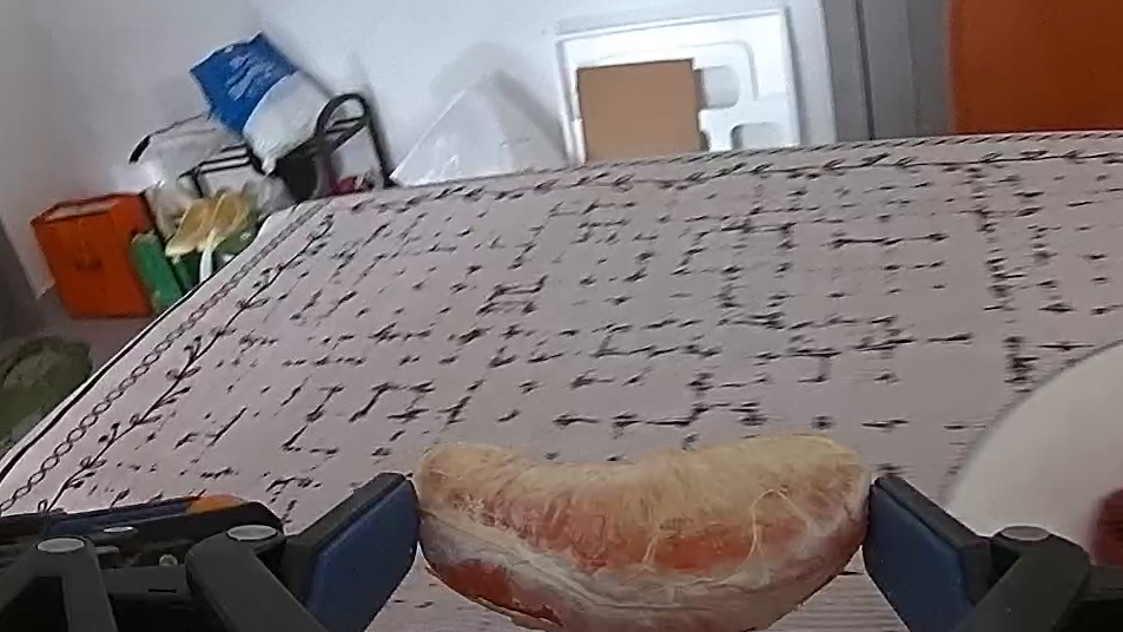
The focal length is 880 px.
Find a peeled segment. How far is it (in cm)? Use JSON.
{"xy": [666, 555], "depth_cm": 10.9}
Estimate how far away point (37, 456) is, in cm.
34.1
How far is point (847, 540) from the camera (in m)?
0.119
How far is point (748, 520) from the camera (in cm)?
11.3
